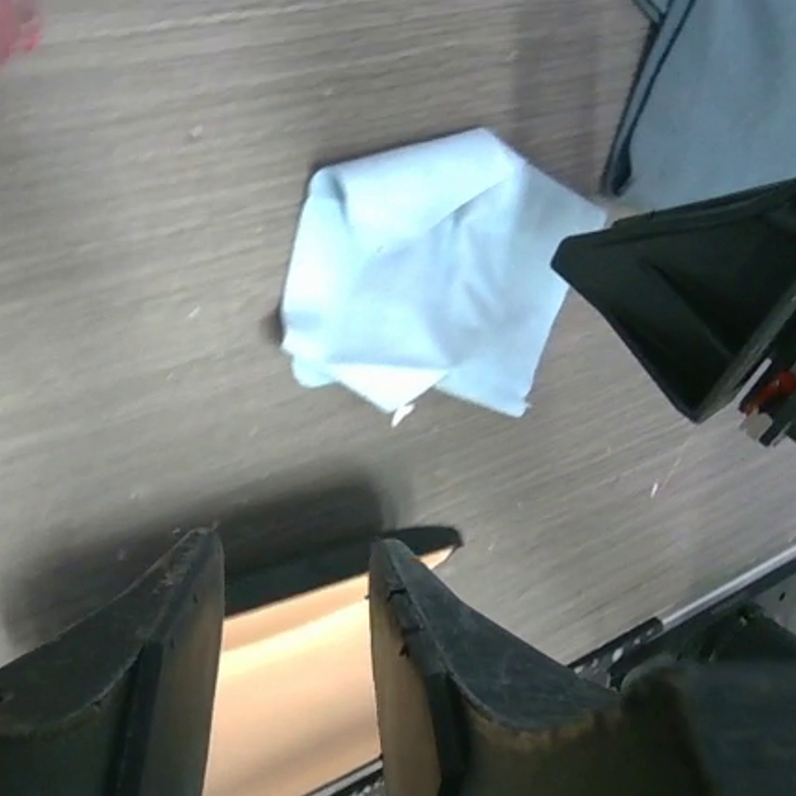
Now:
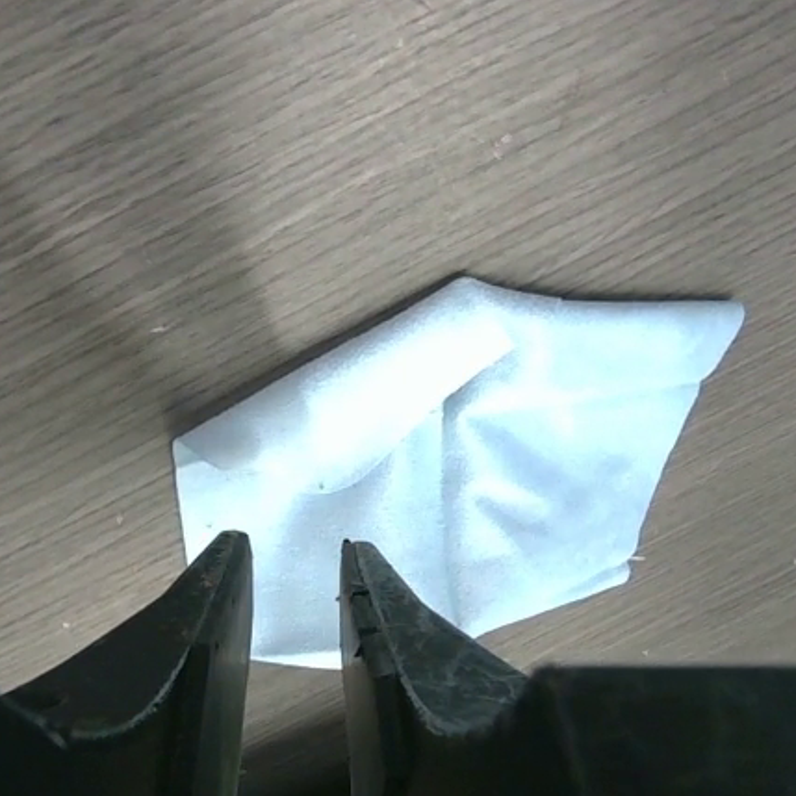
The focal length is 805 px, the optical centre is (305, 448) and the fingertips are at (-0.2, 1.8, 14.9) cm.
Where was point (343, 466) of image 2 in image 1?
[396, 237]
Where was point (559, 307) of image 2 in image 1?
[527, 162]
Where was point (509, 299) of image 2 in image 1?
[506, 145]
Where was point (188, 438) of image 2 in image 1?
[319, 178]
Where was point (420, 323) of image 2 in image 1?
[456, 147]
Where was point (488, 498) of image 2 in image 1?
[472, 285]
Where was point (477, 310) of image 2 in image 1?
[491, 144]
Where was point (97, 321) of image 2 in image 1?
[300, 71]
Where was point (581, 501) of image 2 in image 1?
[514, 320]
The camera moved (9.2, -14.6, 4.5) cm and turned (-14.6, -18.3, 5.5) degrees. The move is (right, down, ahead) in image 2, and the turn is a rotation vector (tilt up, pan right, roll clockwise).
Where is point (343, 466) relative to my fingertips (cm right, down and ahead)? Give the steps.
Same point in image 1: (396, 237)
Lens distortion: small
Corrected for the turn = (396, 237) rotated by (14.6, 18.3, -5.5) degrees = (668, -63)
Disparity in y = -63 - 466 = -529 px
Pixels from centre = -63 - 448 = -511 px
Depth = (focal length * move down - pixels from centre * move ahead) / disparity = (805 * (-14.6) - (-511) * 4.5) / (-529) = (-11753 - (-2299.5)) / (-529) = -9453.5 / (-529) = 17.9 cm
Right of the camera = (x - centre x) * depth / focal length = (343 - 305) * 17.9 / 805 = 0.8 cm
Down from the camera = (y - centre y) * depth / focal length = (466 - 448) * 17.9 / 805 = 0.4 cm
From the fingertips = (right, down, depth) - fingertips = (0.8, 0.4, 17.9) - (-0.2, 1.8, 14.9) = (1.0, -1.4, 3.0) cm
Would closing now pinch that exact spot? no
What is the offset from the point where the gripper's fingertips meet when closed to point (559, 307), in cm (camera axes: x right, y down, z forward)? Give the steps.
Same point in image 1: (527, 162)
Lens distortion: small
Corrected for the turn = (527, 162) rotated by (14.6, 18.3, -5.5) degrees = (857, -220)
Disparity in y = -220 - 307 = -527 px
Pixels from centre = -220 - 448 = -668 px
Depth = (focal length * move down - pixels from centre * move ahead) / disparity = (805 * (-14.6) - (-668) * 4.5) / (-527) = (-11753 - (-3006)) / (-527) = -8747 / (-527) = 16.6 cm
Right of the camera = (x - centre x) * depth / focal length = (559 - 305) * 16.6 / 805 = 5.2 cm
Down from the camera = (y - centre y) * depth / focal length = (307 - 448) * 16.6 / 805 = -2.9 cm
From the fingertips = (right, down, depth) - fingertips = (5.2, -2.9, 16.6) - (-0.2, 1.8, 14.9) = (5.4, -4.7, 1.7) cm
Would closing now pinch that exact spot? no
